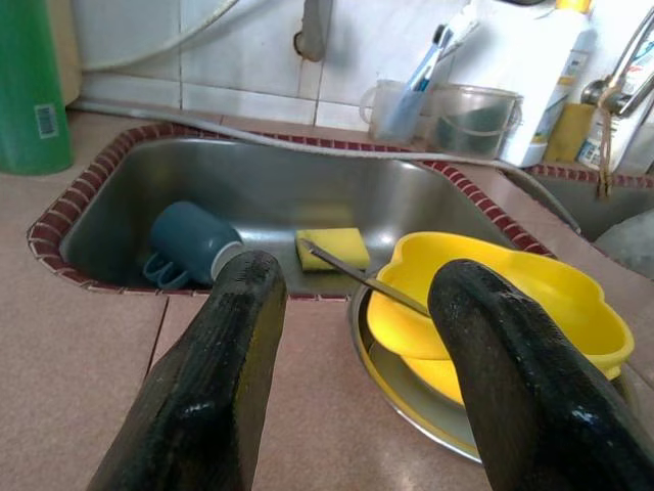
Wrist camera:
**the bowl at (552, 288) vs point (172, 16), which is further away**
point (172, 16)

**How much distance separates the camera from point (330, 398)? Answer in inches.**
8.0 inches

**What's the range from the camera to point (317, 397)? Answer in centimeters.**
20.2 centimeters

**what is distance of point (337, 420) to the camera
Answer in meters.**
0.193 meters

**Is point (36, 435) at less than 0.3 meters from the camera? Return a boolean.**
true

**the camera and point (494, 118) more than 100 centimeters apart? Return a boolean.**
false

